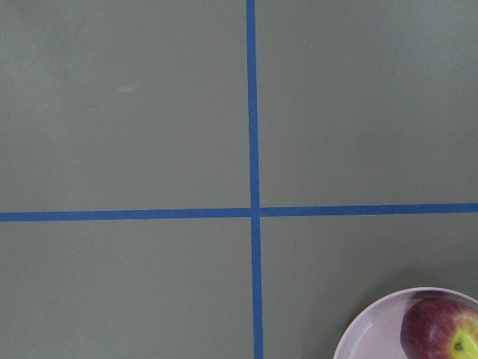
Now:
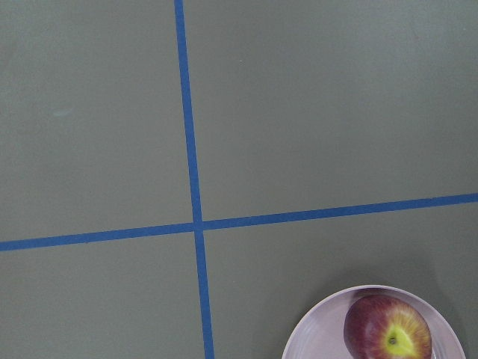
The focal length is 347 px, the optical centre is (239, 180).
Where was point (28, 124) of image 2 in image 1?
[93, 98]
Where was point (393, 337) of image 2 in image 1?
[459, 343]
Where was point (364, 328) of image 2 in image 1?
[428, 331]
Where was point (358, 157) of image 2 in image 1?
[426, 154]
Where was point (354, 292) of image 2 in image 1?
[414, 293]
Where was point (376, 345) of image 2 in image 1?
[441, 349]
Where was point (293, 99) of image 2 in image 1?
[363, 89]
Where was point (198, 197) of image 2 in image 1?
[257, 182]
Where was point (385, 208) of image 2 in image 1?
[452, 209]
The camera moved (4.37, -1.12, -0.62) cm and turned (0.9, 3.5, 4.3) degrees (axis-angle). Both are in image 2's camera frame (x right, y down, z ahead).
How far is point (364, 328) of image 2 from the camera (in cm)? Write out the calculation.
Match in image 1: (428, 331)
Lens distortion: small
Without the rotation = (428, 331) rotated by (-0.9, -3.5, -4.3) degrees = (413, 319)
Shift in x = 413 - 364 = 49 px
Pixels from centre = 413 - 239 = 174 px
Depth = (focal length * move right - pixels from centre * move ahead) / shift = (347 * 4.37 - 174 * (-0.62)) / 49 = (1516.39 - (-107.88)) / 49 = 1624.27 / 49 = 33.1 cm
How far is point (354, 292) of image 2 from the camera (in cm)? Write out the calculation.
Match in image 1: (414, 293)
Lens distortion: small
Without the rotation = (414, 293) rotated by (-0.9, -3.5, -4.3) degrees = (397, 283)
Shift in x = 397 - 354 = 43 px
Pixels from centre = 397 - 239 = 158 px
Depth = (focal length * move right - pixels from centre * move ahead) / shift = (347 * 4.37 - 158 * (-0.62)) / 43 = (1516.39 - (-97.96)) / 43 = 1614.35 / 43 = 37.5 cm
